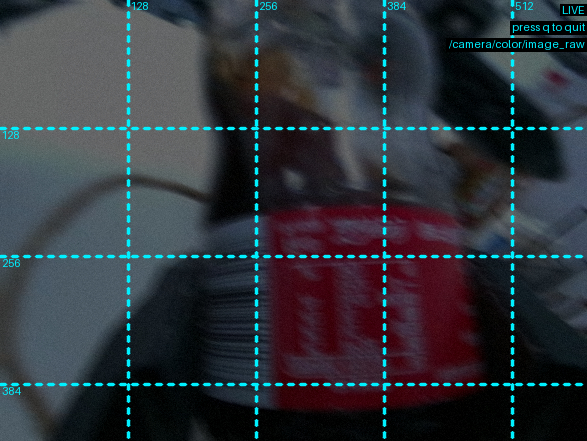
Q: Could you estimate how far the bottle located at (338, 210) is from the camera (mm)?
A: Approx. 63 millimetres
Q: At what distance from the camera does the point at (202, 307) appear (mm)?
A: Approx. 77 millimetres
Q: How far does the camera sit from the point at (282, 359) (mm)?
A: Approx. 61 millimetres
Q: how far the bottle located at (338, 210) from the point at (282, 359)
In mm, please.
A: Approx. 27 millimetres
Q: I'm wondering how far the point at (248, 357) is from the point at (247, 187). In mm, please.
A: Approx. 31 millimetres
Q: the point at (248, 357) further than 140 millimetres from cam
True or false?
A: False
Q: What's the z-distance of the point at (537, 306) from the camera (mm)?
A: Approx. 66 millimetres
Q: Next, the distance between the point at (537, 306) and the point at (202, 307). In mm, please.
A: Approx. 65 millimetres
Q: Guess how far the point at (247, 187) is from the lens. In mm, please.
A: Approx. 71 millimetres
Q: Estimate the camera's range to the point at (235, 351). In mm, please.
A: Approx. 65 millimetres
